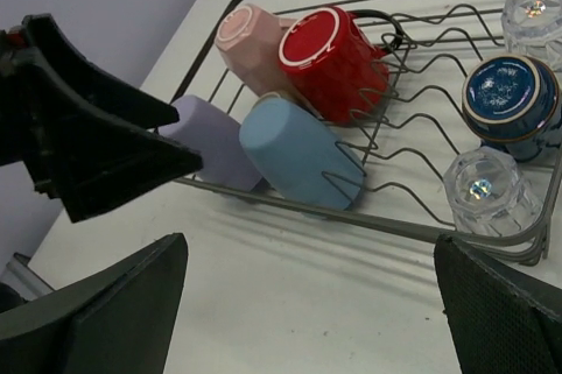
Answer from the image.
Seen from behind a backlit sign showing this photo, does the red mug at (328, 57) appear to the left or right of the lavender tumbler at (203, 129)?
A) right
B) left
B)
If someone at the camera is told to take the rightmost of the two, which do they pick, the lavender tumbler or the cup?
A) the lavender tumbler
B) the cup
B)
